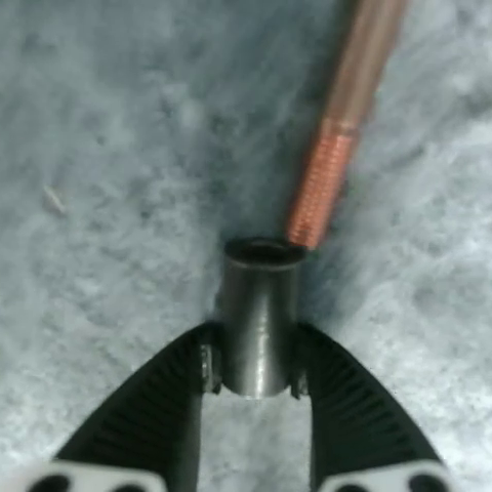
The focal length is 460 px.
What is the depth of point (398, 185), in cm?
9.9
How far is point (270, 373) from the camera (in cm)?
10.3
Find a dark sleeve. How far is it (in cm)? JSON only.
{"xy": [258, 306], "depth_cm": 9.6}
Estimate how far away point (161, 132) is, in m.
0.097
